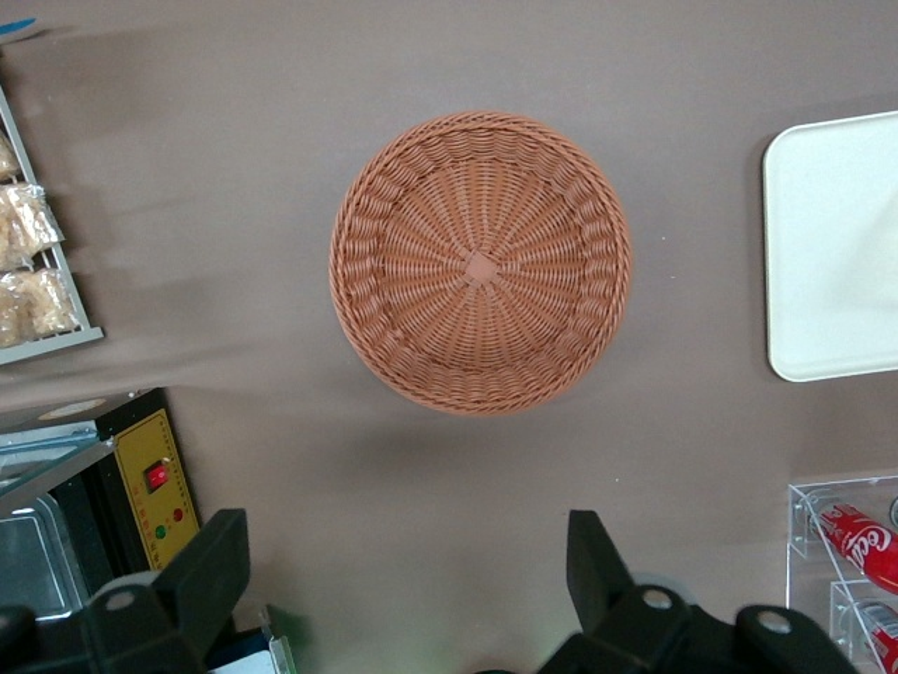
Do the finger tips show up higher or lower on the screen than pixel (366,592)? Higher.
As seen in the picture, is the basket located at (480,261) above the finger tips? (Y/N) Y.
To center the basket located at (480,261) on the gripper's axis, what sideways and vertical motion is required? Right by 43 mm; up by 69 mm.
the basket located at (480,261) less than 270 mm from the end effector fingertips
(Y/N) N.
